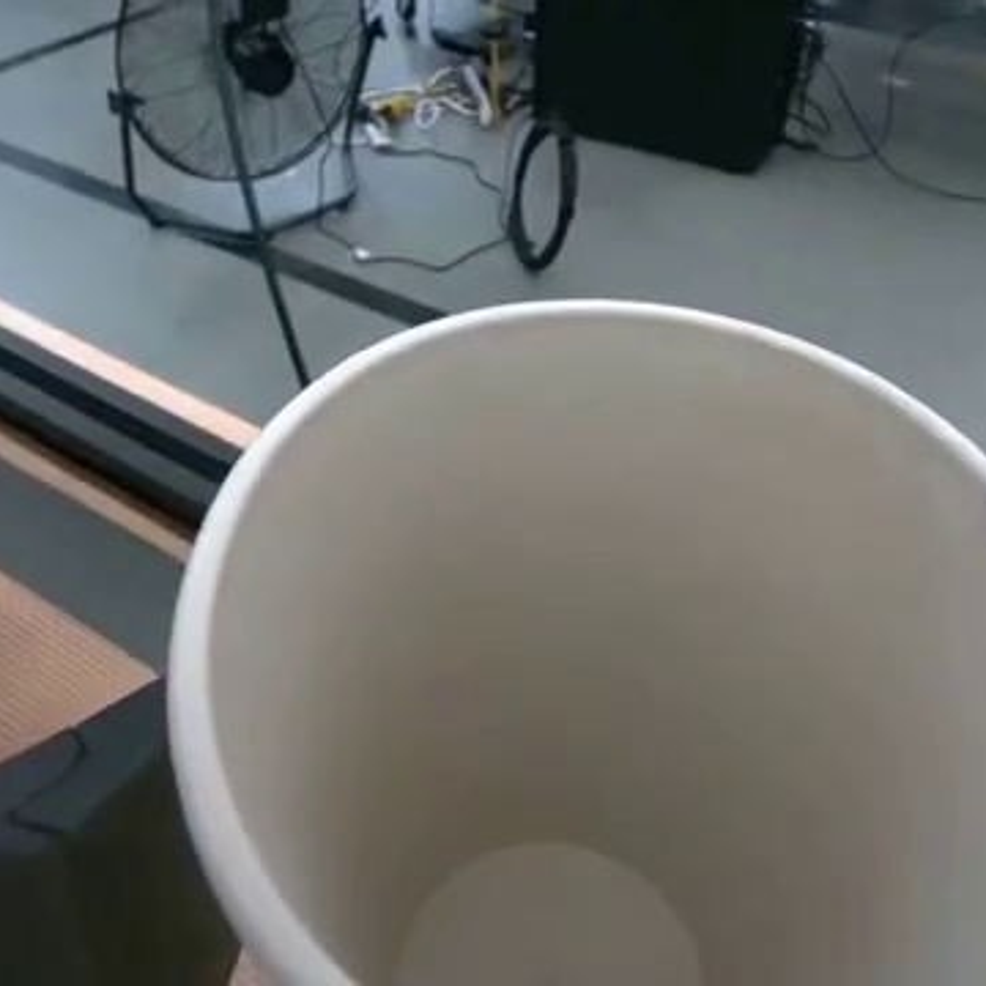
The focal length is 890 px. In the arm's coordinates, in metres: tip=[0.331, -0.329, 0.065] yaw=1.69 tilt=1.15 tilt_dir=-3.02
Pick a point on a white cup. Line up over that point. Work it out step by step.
White cup: at (661, 628)
Spot straight below the gripper: (577, 840)
Offset right in the picture: about 0.011 m
Offset up in the picture: about 0.013 m
Picture right, in the arm's axes = (cos(yaw), sin(yaw)) = (cos(1.69), sin(1.69)) = (-0.119, 0.993)
Picture up, in the arm's axes = (-sin(yaw), cos(yaw)) = (-0.993, -0.119)
Move = offset right * picture right + offset up * picture up = 0.011 * (-0.119, 0.993) + 0.013 * (-0.993, -0.119) = (-0.014, 0.009) m
Goal = tip + move = (0.331, -0.329) + (-0.014, 0.009) = (0.317, -0.320) m
Length of the move = sqrt((-0.014)^2 + 0.009^2) = 0.017 m
Lined up to begin with (within 0.02 m)? 0.017 < 0.02, so yes
